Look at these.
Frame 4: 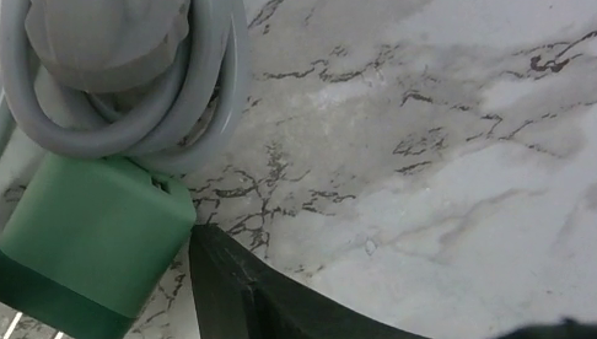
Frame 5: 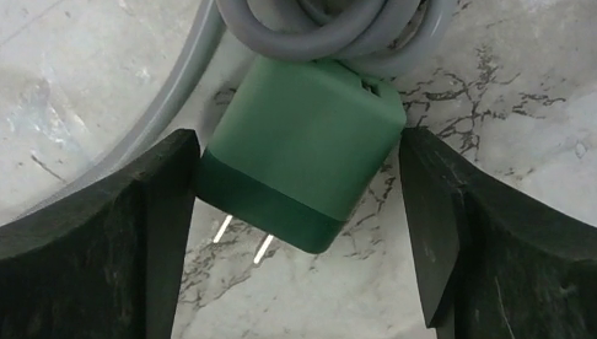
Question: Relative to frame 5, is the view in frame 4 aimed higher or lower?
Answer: higher

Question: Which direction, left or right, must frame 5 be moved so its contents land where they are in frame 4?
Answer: left

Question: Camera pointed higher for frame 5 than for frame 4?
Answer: no

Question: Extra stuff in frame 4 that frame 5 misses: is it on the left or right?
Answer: right

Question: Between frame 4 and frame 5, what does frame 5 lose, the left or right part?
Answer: right

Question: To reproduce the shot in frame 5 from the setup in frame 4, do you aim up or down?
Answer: down

